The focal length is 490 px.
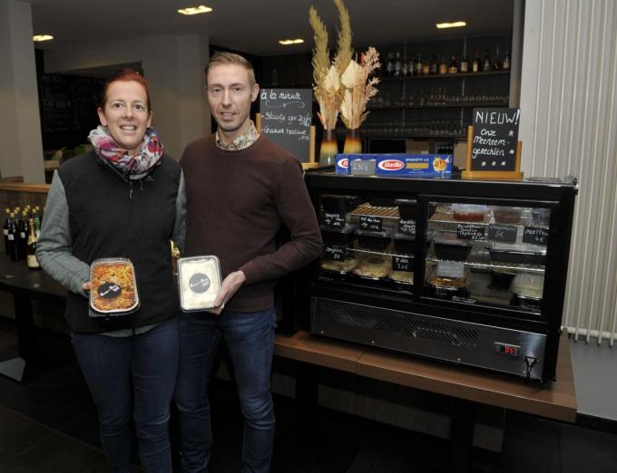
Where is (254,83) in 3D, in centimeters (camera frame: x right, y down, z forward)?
(-19, -53, 171)

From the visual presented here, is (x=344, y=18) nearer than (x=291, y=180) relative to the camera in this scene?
No

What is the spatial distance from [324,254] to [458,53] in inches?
224

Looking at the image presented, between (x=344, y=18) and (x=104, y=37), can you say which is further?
(x=104, y=37)

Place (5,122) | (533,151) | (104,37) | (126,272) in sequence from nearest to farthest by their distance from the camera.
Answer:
(126,272)
(533,151)
(5,122)
(104,37)

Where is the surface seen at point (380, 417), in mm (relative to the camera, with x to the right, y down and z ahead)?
(397, 996, 2713)

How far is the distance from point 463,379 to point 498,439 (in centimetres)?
86

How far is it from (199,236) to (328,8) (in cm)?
419

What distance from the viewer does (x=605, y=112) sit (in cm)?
242

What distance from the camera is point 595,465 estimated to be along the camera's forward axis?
96.4 inches

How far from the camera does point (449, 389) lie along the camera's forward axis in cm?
184

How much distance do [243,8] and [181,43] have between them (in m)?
1.86

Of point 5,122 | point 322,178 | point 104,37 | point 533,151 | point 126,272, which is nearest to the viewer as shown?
point 126,272

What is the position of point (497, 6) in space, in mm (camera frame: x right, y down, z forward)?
(1957, -2379, 5102)

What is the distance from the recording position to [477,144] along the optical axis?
6.15ft

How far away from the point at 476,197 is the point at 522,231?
25 cm

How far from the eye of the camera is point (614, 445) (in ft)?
8.54

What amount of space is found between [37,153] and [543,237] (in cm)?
530

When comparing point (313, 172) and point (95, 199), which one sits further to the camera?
point (313, 172)

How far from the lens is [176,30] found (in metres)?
6.30

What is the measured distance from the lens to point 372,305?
201 cm

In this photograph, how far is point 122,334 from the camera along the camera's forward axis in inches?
64.6

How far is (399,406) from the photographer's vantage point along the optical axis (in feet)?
8.70
